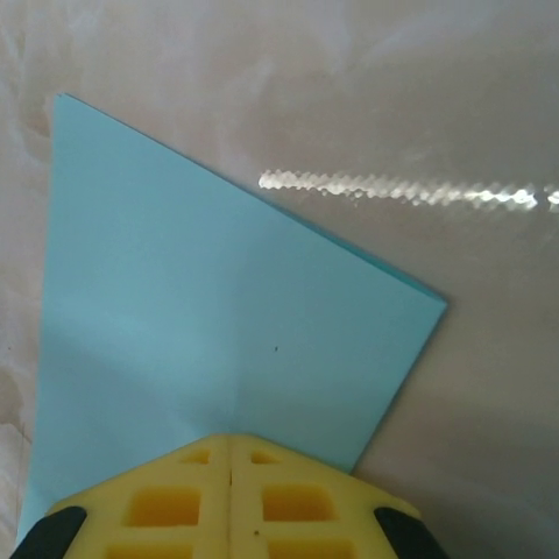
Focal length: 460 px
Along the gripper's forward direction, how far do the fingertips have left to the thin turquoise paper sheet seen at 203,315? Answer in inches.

Looks like 0.4 inches.

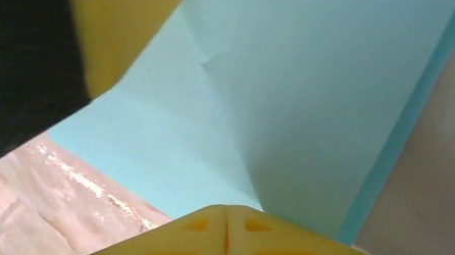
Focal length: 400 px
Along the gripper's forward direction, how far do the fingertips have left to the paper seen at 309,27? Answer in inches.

Looks like 0.3 inches.

